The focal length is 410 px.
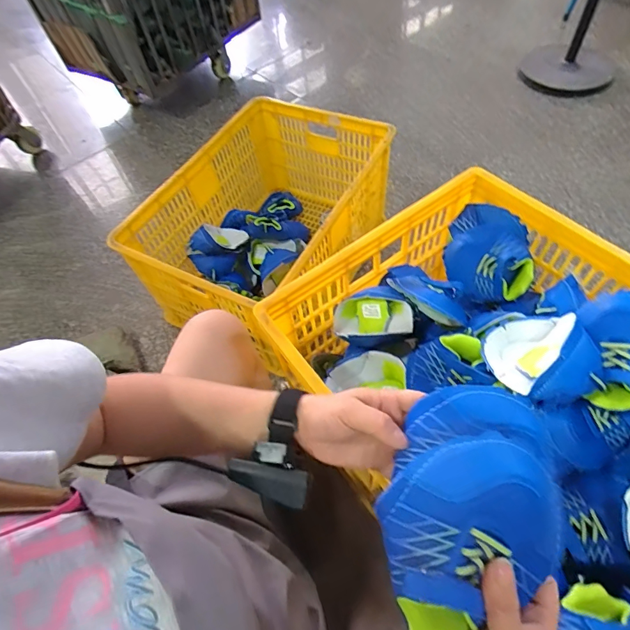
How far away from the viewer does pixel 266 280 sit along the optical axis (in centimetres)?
97.8

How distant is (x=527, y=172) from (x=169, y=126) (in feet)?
4.409

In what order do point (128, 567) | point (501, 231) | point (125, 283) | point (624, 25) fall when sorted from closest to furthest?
point (128, 567), point (501, 231), point (125, 283), point (624, 25)

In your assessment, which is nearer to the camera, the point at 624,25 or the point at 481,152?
the point at 481,152

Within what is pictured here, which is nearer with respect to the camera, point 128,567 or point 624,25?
point 128,567

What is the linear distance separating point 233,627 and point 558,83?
184.2cm

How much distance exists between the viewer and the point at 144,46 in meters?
1.539

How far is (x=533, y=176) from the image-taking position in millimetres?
1272

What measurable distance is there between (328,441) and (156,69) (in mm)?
1872

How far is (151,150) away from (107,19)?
0.497 meters

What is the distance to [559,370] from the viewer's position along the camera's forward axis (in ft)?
1.609

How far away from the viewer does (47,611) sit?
7.55 inches

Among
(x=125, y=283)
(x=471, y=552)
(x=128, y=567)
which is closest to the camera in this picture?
(x=128, y=567)

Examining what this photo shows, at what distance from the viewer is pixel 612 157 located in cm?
129.0

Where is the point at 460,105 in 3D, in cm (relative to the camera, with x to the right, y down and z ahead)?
(51.0, -73.4, 143.5)

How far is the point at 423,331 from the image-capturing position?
0.725m

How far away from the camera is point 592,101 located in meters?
1.426

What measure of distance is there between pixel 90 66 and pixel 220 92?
0.666 metres

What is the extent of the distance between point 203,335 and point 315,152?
74.2cm

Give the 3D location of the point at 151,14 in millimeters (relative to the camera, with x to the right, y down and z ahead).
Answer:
(-528, -972, 1323)

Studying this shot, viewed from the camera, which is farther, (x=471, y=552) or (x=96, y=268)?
(x=96, y=268)

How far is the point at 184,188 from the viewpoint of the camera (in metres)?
0.987

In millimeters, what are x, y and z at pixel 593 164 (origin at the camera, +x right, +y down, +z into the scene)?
(876, -472, 1284)
